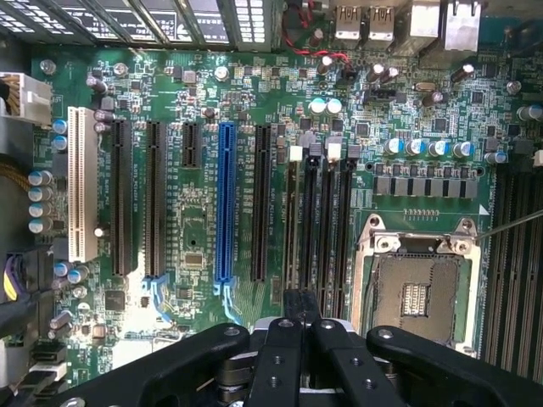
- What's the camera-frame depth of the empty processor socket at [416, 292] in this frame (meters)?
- About 0.200m.
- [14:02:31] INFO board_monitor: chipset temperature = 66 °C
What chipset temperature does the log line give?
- 66 °C
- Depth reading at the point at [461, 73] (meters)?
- About 0.182m.
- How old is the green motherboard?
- I can't tell its age from the photo.
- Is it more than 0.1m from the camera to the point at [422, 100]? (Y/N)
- Y.
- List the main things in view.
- Green motherboard, expansion slots, processor socket, capacitors, cables, black gripper
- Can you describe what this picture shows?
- A black gripper reaches over a green computer motherboard with a blue slot, several dark slots, a long cream connector and a metal-framed processor socket.
